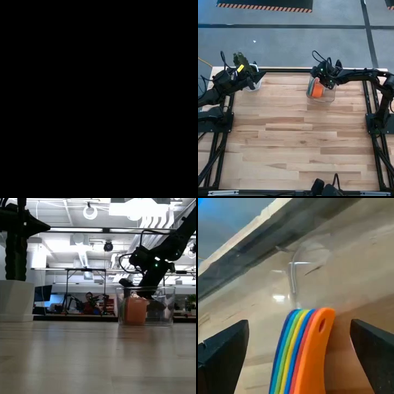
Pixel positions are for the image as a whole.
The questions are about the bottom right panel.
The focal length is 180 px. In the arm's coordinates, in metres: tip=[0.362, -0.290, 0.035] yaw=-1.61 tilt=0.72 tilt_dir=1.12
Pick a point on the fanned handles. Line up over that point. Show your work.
Fanned handles: at (307, 341)
Where the gripper would land: (301, 326)
Error right in the picture: about 0.008 m
Error up in the picture: about -0.006 m
Picture right, in the arm's axes = (cos(yaw), sin(yaw)) = (cos(-1.61), sin(-1.61)) = (-0.039, -0.999)
Picture up, in the arm's axes = (-sin(yaw), cos(yaw)) = (0.999, -0.039)
Move = error right * picture right + error up * picture up = 0.008 * (-0.039, -0.999) + (-0.006) * (0.999, -0.039) = (-0.006, -0.008) m
Target = tip + move = (0.362, -0.290) + (-0.006, -0.008) = (0.356, -0.298) m
Distance to move = sqrt((-0.006)^2 + (-0.008)^2) = 0.010 m
Lined up before the move (within 0.02 m)? 0.010 < 0.02, so yes
